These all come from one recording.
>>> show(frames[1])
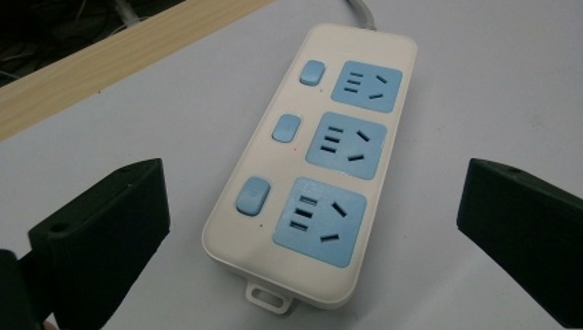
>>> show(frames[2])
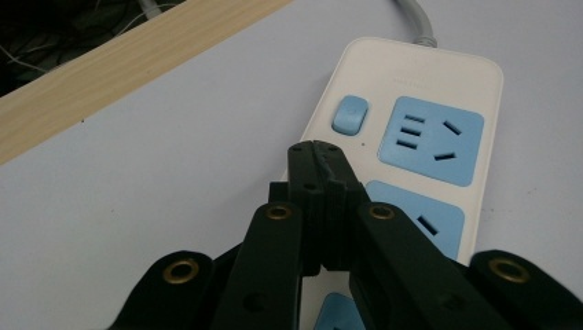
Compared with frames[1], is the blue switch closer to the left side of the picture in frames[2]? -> no
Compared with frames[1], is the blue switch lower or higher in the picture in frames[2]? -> higher
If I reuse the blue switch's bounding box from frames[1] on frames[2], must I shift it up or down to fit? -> up
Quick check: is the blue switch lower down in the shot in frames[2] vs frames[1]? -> no
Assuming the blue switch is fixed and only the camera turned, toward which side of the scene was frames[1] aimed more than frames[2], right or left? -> right
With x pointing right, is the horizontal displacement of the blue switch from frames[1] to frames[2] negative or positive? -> positive
